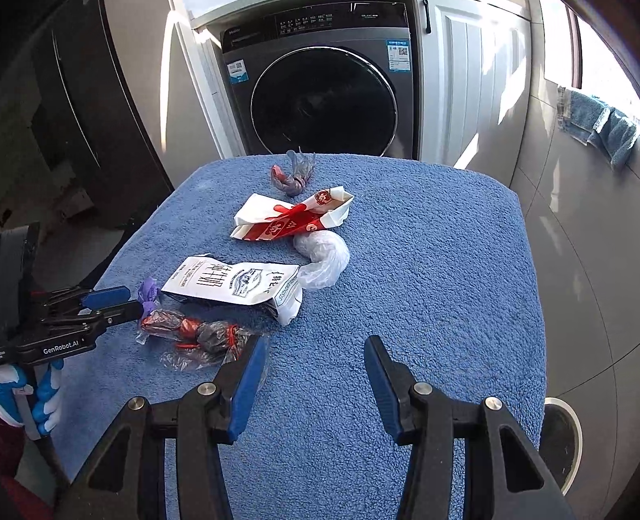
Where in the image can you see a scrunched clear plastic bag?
(323,255)

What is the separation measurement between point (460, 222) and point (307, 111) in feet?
2.138

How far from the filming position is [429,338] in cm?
17.6

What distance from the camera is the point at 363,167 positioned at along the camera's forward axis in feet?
1.172

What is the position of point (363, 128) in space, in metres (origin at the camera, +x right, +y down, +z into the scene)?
(0.140, -0.422, 0.711)

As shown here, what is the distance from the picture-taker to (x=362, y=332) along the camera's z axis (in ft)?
0.620

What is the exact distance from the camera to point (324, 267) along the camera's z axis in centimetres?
17.6

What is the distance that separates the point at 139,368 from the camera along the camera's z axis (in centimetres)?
18.6

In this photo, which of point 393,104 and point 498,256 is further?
point 393,104

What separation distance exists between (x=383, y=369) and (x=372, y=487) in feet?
0.354

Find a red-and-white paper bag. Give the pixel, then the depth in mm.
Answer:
(290, 217), 253 mm

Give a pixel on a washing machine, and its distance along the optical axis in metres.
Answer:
(323,98), 0.656 metres

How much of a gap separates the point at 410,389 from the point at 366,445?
0.097 metres

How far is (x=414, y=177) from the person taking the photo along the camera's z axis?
323 mm

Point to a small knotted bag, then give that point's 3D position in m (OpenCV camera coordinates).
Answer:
(294, 175), at (-0.034, -0.116, 0.325)

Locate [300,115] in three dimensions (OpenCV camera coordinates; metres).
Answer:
(-0.062, -0.473, 0.716)

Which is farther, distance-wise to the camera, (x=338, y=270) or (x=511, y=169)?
(x=511, y=169)

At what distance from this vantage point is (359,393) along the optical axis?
157mm

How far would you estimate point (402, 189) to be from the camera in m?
0.302

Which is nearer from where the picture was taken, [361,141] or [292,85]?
[292,85]

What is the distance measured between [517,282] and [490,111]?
2.482 ft
